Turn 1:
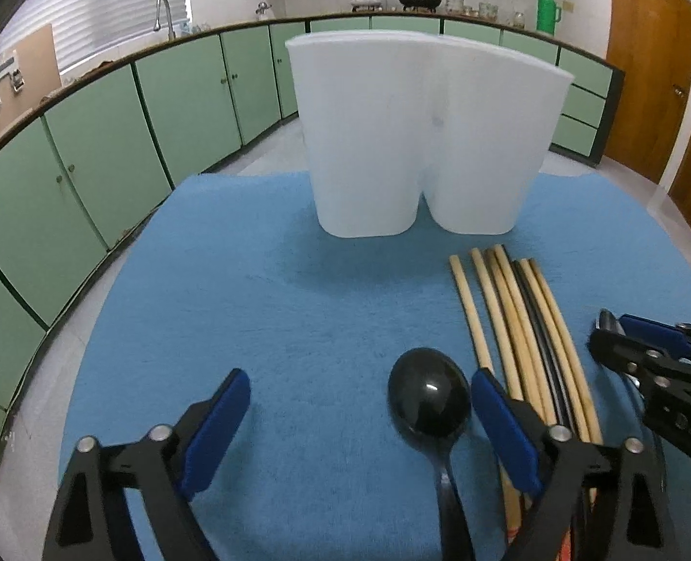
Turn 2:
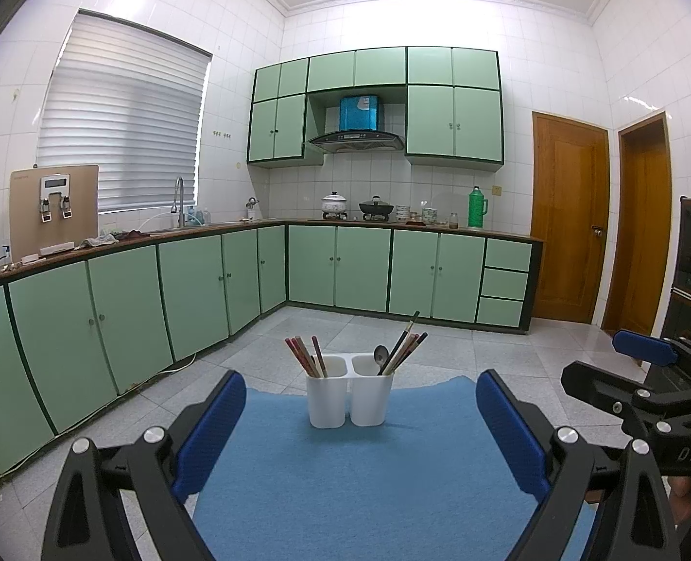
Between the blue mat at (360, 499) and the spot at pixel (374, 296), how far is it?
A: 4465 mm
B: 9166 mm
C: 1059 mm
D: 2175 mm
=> D
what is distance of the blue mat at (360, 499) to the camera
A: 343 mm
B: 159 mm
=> A
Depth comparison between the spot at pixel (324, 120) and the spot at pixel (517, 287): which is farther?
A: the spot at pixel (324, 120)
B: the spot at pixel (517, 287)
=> A
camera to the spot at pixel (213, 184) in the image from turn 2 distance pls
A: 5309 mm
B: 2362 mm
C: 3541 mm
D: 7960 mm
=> B
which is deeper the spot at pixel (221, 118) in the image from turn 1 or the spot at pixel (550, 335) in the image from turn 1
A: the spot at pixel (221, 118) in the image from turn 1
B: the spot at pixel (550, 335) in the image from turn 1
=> A
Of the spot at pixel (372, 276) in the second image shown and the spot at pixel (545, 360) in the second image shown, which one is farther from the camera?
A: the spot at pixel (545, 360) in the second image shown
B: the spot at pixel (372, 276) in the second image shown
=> B
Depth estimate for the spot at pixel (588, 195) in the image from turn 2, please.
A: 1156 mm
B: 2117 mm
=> B
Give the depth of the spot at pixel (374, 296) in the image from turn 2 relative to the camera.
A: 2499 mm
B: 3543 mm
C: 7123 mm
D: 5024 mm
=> A
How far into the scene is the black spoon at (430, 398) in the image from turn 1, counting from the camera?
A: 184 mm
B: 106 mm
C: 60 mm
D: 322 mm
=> B
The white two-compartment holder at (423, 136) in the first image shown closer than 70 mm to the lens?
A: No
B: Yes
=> A
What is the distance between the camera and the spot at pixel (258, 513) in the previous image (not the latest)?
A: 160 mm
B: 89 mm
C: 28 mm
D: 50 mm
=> B
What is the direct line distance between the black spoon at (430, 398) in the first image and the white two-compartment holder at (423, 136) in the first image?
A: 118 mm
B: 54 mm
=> A
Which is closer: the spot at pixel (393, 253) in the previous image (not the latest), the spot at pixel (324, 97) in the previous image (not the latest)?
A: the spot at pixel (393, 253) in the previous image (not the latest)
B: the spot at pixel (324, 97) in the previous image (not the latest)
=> B
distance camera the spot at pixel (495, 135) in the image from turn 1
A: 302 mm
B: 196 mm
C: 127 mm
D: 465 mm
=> C
